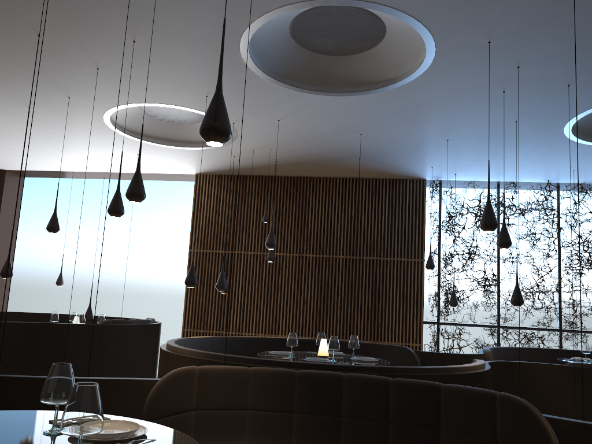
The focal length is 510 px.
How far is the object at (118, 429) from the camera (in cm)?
227.6
